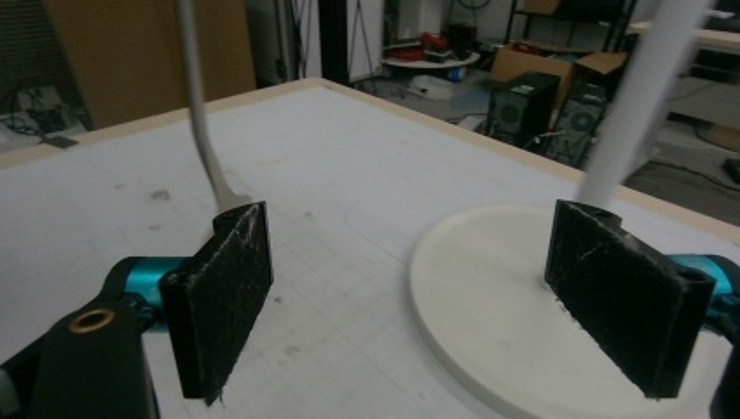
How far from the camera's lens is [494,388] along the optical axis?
0.207 m

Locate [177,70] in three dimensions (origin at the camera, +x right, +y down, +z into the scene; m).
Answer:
(-0.723, -0.528, 1.422)

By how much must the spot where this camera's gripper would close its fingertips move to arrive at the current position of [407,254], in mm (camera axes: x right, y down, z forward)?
(23, 28, 202)

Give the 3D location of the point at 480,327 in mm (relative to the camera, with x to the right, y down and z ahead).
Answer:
(71, 74, 240)

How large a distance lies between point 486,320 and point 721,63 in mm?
1932

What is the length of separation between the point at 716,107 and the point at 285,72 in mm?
1817

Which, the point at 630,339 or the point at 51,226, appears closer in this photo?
the point at 630,339

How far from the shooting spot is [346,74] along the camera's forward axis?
4.733 ft

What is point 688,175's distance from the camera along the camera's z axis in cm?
168.0

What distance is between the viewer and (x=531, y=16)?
8.892 feet

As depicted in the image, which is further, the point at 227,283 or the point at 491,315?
the point at 491,315

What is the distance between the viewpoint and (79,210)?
0.360 metres

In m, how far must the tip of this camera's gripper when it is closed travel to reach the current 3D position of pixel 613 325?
0.056

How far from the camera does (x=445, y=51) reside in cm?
273.0

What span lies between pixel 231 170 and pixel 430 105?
80.83 inches

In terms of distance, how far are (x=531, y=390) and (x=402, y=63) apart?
8.886 feet

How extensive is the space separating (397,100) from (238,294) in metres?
2.441

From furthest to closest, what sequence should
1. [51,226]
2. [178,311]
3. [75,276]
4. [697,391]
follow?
1. [51,226]
2. [75,276]
3. [697,391]
4. [178,311]

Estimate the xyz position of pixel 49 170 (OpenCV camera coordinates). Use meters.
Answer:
(-0.356, -0.045, 0.419)

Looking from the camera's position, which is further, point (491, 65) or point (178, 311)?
point (491, 65)

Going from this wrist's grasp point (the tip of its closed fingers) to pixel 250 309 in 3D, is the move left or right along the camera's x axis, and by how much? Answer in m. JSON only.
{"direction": "left", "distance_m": 0.036}

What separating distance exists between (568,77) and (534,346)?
7.426 ft

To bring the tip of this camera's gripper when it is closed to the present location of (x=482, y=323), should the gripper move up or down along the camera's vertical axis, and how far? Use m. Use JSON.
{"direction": "down", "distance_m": 0.065}

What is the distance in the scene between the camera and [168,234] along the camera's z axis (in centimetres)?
33.1

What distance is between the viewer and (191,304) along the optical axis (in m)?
0.064

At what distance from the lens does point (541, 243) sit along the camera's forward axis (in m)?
0.307

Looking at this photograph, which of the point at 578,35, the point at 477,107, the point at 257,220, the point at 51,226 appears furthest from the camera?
the point at 578,35
